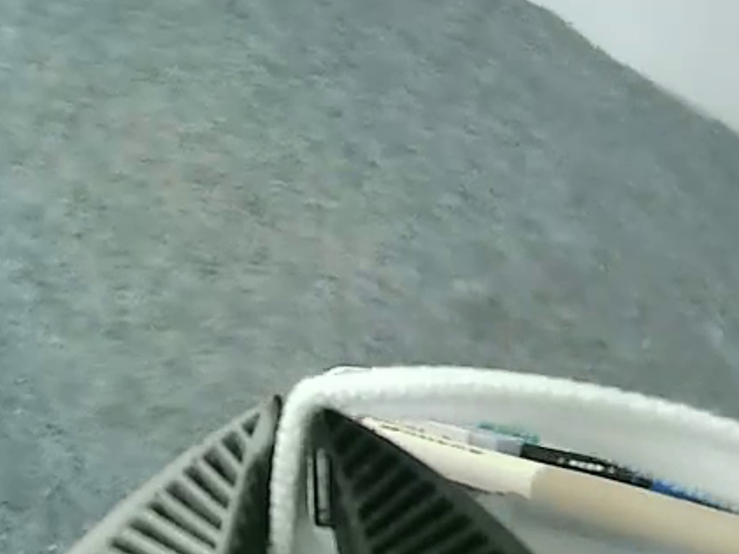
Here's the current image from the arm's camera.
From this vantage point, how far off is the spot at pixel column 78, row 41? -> Maybe 38.3 cm.
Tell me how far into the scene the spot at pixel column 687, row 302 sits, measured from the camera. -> Its depth is about 39.5 cm.
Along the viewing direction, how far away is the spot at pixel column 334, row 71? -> It's roughly 41.4 cm from the lens.
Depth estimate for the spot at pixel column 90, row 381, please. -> I'd say 30.8 cm.
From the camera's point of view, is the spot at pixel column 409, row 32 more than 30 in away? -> No.
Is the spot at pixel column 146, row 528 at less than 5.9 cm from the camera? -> No.
